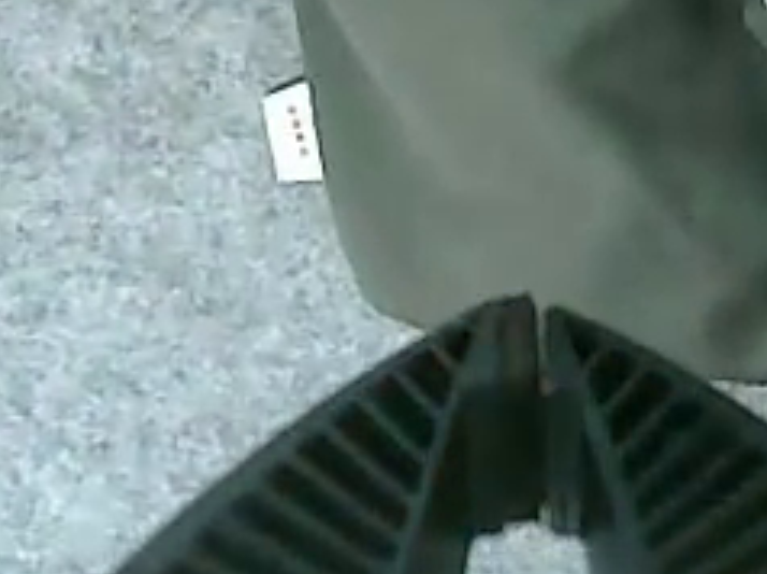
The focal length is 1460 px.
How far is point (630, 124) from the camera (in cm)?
16.8
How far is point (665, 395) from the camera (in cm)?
11.8
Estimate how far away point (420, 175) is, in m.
0.18
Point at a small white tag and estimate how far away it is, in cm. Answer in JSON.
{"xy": [291, 111], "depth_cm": 18.9}
